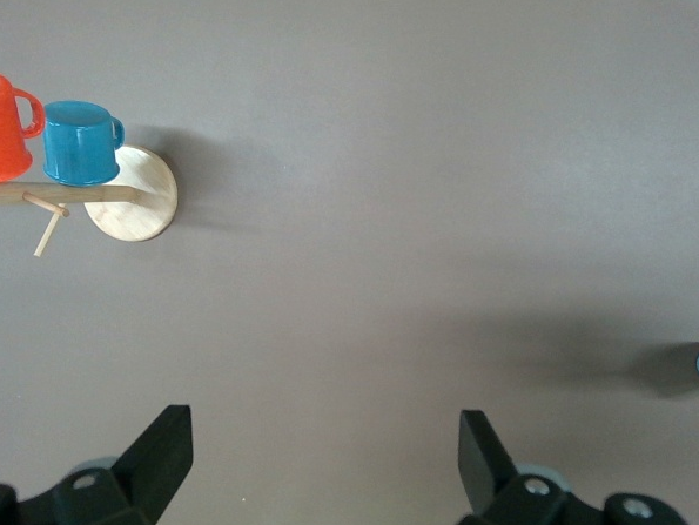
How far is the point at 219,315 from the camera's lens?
2.145 feet

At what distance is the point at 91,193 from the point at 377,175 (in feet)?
1.149

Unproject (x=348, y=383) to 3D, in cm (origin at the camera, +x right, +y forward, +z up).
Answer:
(-0.2, 65.7, -17.5)

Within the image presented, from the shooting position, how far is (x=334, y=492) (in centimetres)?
68.5

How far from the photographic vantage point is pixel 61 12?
60.4 centimetres

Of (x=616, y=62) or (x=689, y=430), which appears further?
(x=689, y=430)

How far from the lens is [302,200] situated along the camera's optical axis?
62.2 centimetres

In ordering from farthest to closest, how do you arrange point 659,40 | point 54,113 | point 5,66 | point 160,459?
point 5,66 → point 659,40 → point 54,113 → point 160,459

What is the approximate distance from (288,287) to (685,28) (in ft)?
1.990

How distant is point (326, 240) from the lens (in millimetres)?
628

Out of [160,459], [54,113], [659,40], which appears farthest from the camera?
[659,40]

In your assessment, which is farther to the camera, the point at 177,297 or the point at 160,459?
the point at 177,297

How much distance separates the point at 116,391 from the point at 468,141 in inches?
24.50

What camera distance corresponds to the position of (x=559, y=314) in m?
0.624

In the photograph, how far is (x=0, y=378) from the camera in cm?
69.1

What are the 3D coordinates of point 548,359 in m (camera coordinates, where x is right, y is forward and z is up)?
(0.279, 0.634, -0.137)

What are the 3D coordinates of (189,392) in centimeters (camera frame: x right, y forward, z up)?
(-23.7, 67.5, -19.3)

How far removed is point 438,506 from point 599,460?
0.802 feet

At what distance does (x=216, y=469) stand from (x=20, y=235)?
0.447m

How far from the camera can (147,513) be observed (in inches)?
5.04

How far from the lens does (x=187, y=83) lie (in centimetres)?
60.8

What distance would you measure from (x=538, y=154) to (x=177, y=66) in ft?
1.613

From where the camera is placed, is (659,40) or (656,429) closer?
(659,40)
